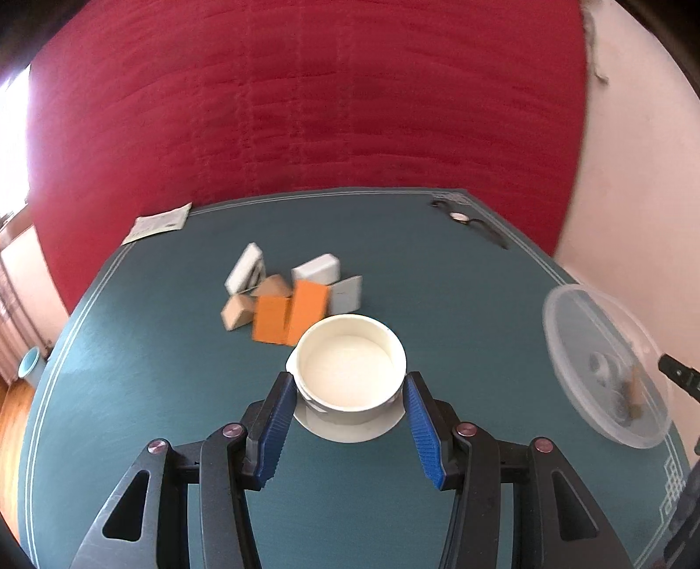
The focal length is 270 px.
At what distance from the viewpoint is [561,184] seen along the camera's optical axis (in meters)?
0.625

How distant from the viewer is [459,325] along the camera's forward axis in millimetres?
250

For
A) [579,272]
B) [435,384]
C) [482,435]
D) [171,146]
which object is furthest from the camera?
[579,272]

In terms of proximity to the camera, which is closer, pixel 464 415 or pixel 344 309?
pixel 464 415

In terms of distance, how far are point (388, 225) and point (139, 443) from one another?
41.9 centimetres

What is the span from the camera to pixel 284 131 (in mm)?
465

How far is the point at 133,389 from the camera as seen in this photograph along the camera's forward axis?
0.578 feet

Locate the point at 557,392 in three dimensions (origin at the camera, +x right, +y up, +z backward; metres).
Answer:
(0.191, -0.094, -0.179)

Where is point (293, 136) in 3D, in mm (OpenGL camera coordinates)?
(-112, 298, -477)

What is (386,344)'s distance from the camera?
12.7cm

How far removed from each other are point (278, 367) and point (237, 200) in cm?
42.4

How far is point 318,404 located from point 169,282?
30.4 cm

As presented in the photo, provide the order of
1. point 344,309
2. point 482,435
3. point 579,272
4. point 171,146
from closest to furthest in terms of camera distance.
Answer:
1. point 482,435
2. point 344,309
3. point 171,146
4. point 579,272

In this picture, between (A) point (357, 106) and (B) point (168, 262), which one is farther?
(A) point (357, 106)

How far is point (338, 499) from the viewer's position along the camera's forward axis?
0.422ft

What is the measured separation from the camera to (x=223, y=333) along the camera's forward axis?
0.238 meters

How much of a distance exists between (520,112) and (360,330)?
28.66 inches

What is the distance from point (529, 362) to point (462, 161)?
1.696 feet

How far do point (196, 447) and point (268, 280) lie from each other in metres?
0.199

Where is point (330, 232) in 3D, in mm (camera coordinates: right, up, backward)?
(-28, 76, -393)

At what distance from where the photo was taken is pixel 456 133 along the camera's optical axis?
1.696ft

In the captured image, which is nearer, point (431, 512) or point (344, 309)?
point (431, 512)

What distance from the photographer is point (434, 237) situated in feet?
1.277
